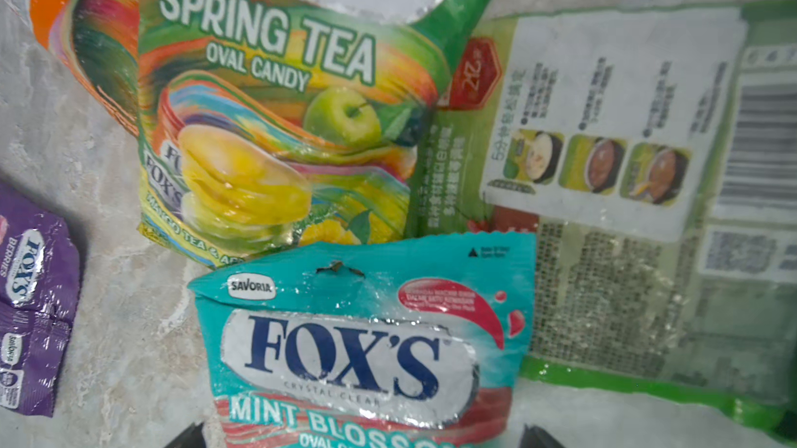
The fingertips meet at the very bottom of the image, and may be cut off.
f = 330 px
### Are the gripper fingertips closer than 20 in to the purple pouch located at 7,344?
Yes.

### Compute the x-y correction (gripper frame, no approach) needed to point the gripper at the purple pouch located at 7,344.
Left: 9.0 in, down: 2.0 in.

